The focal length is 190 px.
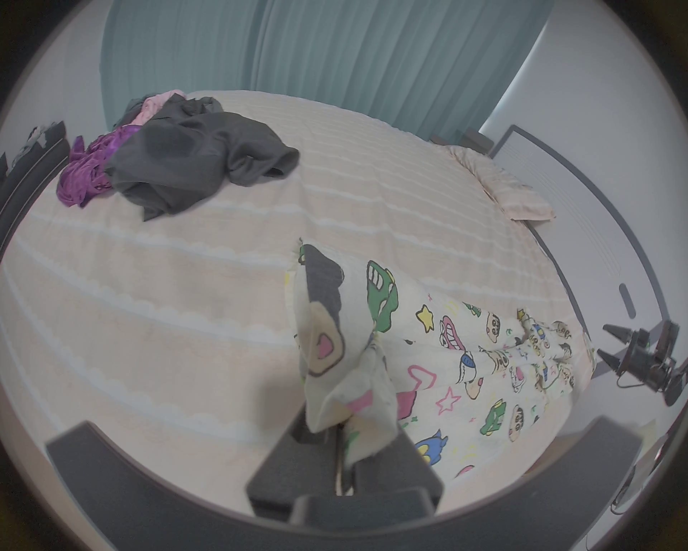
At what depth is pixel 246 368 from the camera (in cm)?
12.5

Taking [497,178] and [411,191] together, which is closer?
[411,191]

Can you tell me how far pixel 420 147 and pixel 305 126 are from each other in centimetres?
60.2

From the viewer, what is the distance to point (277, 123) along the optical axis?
41.6 cm

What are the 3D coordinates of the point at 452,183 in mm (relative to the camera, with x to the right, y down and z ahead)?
(388, -329, 559)

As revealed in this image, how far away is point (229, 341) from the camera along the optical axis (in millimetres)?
131

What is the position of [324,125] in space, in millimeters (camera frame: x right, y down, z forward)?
(-64, -499, 509)

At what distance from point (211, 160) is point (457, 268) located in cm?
39.5

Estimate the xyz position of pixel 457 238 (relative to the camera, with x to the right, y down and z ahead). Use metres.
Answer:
(0.228, -0.074, 0.333)

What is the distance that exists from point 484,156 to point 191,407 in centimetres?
160.4

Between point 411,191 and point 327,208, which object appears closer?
point 327,208

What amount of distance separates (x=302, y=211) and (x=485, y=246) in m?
0.41

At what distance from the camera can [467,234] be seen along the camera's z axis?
363mm

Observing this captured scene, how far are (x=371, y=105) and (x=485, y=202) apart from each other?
105.9cm

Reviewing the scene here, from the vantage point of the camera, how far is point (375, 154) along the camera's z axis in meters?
0.46

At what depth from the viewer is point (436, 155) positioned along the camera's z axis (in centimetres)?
76.6

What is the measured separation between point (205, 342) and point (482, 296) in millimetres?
372

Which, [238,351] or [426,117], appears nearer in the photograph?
[238,351]

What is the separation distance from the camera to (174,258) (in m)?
0.15

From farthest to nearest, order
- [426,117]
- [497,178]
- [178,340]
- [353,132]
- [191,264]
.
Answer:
1. [426,117]
2. [497,178]
3. [353,132]
4. [191,264]
5. [178,340]

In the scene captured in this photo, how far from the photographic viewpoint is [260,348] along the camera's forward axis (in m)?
0.14

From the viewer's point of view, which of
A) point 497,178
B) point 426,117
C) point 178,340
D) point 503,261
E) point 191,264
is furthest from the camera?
point 426,117

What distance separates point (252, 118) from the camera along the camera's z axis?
0.41 meters
